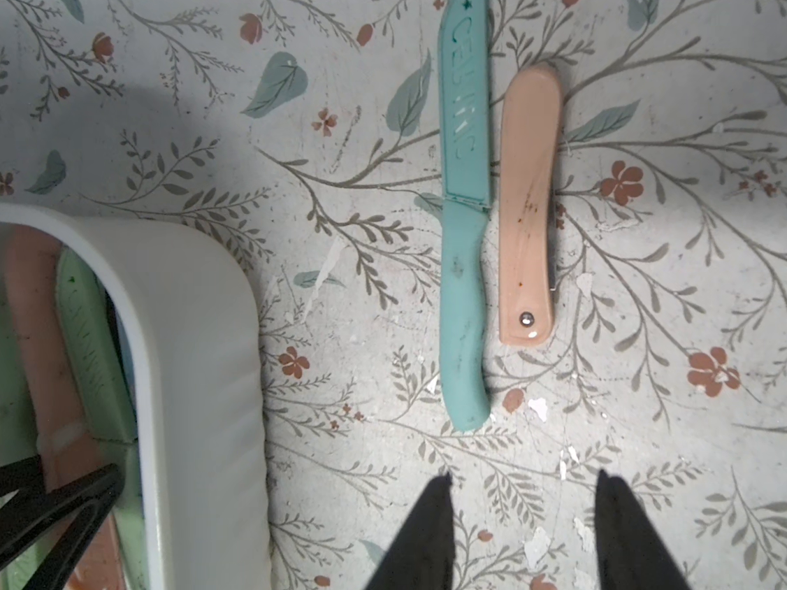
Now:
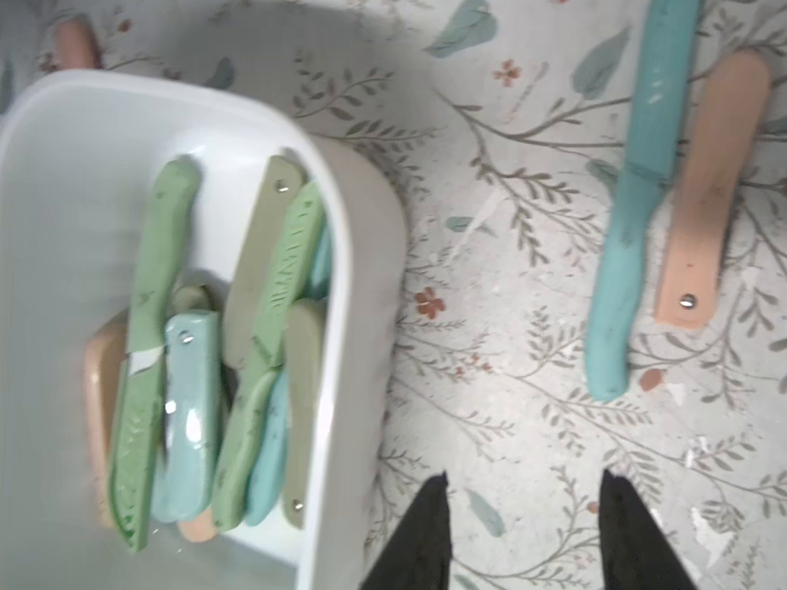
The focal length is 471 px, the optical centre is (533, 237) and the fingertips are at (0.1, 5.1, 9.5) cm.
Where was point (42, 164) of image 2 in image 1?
out of view
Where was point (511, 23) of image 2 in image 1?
[319, 73]
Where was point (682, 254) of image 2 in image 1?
[512, 273]
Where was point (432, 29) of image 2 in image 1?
[246, 91]
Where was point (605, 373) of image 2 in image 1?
[462, 403]
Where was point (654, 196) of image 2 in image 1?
[479, 221]
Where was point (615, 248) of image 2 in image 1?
[449, 279]
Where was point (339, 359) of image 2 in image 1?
[158, 441]
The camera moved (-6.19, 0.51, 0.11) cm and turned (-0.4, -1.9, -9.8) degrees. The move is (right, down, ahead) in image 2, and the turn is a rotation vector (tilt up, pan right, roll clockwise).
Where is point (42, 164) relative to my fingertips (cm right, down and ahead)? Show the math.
In image 1: out of view, so can't triangulate
Estimated depth ≈ 19.5 cm
Right of the camera ≈ -20.4 cm
Down from the camera ≈ -2.8 cm
Offset = (right, down, depth) - fingertips = (-20.4, -2.8, 19.5) - (0.1, 5.1, 9.5) = (-20.5, -7.9, 10.0) cm
Is that point where the fingertips would close? no
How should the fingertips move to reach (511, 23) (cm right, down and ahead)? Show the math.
In image 1: (319, 73)
Lens distortion: small
Without the rotation = (319, 73) rotated by (0.4, 1.9, 9.8) degrees = (368, 39)
Disparity in x = 368 - 511 = -143 px
Pixels from centre = 368 - 533 = -165 px
Depth = (focal length · move right - pixels from centre · move ahead) / disparity = (471 · (-6.19) - (-165) · 0.11) / (-143) = (-2915.49 - (-18.15)) / (-143) = -2897.34 / (-143) = 20.3 cm
Right of the camera ≈ -1.0 cm
Down from the camera ≈ -8.6 cm
Offset = (right, down, depth) - fingertips = (-1.0, -8.6, 20.3) - (0.1, 5.1, 9.5) = (-1.1, -13.7, 10.8) cm
Is that point where the fingertips would close? no
